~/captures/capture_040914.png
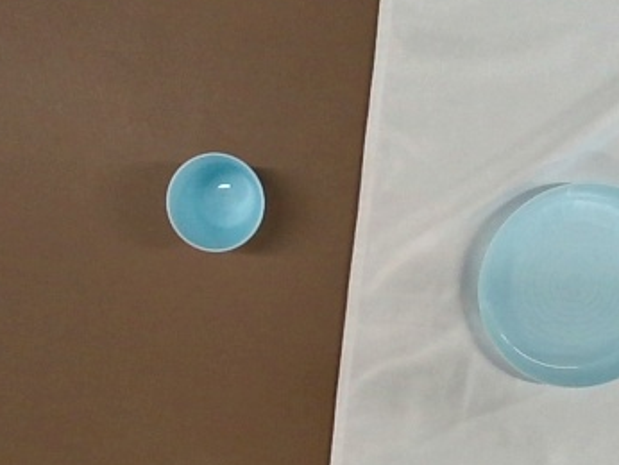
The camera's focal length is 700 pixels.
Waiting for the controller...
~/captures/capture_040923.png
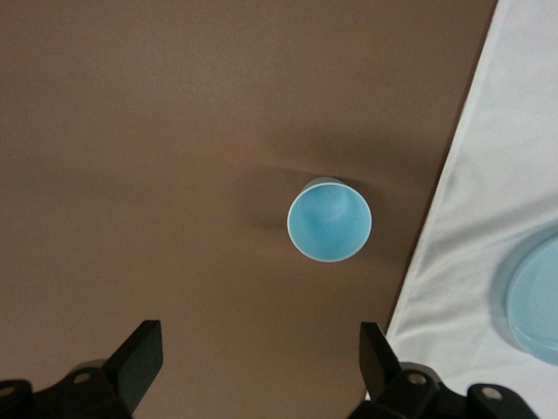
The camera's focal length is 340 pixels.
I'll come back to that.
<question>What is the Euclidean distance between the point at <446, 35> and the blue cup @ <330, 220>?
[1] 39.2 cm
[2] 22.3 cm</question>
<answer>2</answer>
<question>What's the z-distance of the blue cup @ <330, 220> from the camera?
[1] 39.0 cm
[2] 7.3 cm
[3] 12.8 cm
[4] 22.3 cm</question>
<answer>1</answer>
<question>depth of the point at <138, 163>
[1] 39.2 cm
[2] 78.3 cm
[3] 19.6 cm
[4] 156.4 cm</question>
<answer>1</answer>
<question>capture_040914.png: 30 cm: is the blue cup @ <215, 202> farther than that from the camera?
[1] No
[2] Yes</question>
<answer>2</answer>
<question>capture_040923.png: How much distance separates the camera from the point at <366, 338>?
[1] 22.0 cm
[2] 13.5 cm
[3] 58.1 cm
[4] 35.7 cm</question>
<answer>2</answer>
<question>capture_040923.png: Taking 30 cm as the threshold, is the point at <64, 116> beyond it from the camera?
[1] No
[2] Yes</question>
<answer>2</answer>
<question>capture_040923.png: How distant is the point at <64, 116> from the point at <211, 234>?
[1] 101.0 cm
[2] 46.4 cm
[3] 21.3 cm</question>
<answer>3</answer>
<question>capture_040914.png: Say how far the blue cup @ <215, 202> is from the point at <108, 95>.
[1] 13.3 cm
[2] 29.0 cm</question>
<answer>1</answer>
